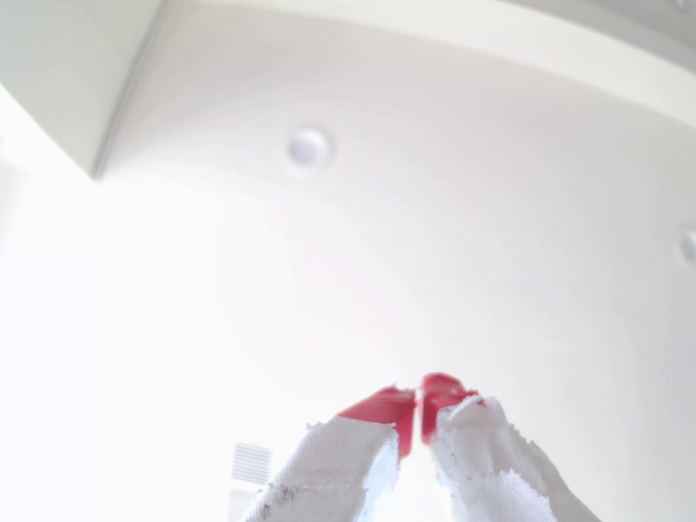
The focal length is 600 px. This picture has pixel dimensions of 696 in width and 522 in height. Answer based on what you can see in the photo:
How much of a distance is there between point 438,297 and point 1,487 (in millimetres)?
738

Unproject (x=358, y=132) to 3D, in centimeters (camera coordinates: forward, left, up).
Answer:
(76.2, -1.3, 16.8)

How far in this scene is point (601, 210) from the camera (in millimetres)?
757

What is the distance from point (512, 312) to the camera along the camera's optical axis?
0.740 meters

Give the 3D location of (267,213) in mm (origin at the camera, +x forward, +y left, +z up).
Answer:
(750, 102, 60)

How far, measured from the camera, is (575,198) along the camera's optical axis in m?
0.758

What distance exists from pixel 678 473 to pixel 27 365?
979 millimetres

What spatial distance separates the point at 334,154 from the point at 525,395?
15.64 inches

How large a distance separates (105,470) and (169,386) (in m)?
0.168

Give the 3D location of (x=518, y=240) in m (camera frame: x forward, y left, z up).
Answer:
(0.751, -0.221, 0.027)

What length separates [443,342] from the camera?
0.735m

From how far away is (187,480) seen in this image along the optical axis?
2.344ft

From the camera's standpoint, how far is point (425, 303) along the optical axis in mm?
741

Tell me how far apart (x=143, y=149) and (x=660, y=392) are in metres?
0.801

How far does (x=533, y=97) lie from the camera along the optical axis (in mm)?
772

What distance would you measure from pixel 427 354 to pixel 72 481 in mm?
537

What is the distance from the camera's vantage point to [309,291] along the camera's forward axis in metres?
0.741

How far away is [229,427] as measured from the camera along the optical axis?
2.370 feet
